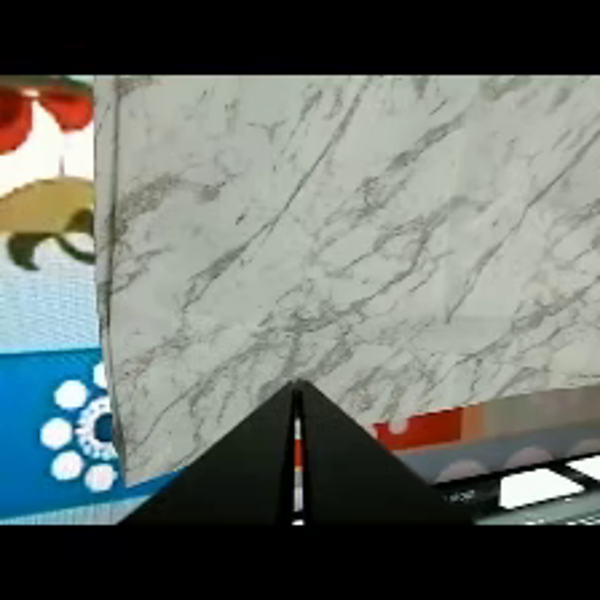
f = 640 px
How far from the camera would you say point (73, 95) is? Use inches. 11.0 inches
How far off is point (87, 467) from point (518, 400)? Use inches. 11.1 inches
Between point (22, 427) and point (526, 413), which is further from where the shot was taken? point (526, 413)
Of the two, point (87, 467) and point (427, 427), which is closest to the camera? point (87, 467)
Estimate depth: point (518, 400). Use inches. 17.0 inches
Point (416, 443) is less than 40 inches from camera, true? yes
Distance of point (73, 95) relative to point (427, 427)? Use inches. 10.7 inches
